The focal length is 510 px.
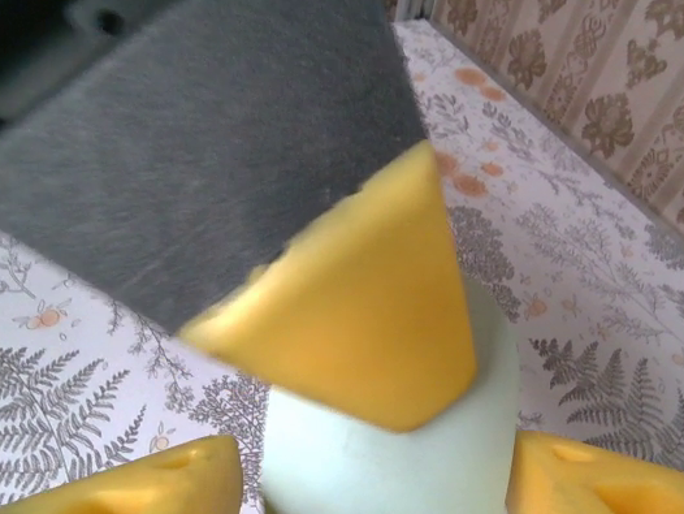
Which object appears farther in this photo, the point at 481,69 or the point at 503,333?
the point at 481,69

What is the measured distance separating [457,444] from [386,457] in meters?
0.011

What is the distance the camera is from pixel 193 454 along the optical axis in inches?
3.26

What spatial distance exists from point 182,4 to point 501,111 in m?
0.571

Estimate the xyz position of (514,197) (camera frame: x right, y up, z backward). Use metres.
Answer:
(0.164, 0.057, -0.476)

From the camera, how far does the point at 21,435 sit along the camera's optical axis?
11.91 inches

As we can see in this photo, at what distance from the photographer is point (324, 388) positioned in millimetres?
64

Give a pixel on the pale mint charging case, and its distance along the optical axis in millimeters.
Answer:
(389,486), 78 millimeters

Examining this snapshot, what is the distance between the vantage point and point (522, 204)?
18.51 inches

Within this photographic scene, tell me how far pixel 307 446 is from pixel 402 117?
0.052 meters

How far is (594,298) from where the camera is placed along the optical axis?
403mm

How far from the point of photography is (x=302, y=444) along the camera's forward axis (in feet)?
0.262

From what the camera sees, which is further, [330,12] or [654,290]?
[654,290]

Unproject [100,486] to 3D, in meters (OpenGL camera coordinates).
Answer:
(-0.034, -0.033, -0.073)

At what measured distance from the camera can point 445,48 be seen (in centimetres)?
65.8

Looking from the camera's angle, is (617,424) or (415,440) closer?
(415,440)

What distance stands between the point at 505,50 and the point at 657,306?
15.53 inches

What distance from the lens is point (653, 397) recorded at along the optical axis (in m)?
0.349
